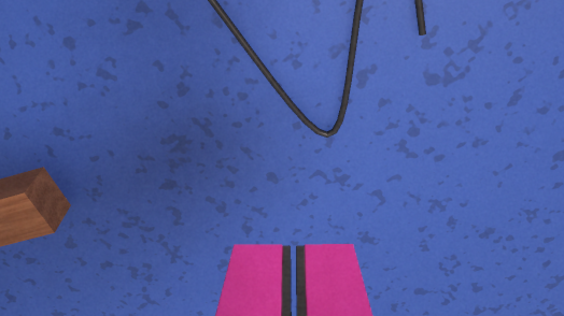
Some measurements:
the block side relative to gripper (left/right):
left
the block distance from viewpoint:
12.1 inches
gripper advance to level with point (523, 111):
7.9 inches
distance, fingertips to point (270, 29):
8.0 inches
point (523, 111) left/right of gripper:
right
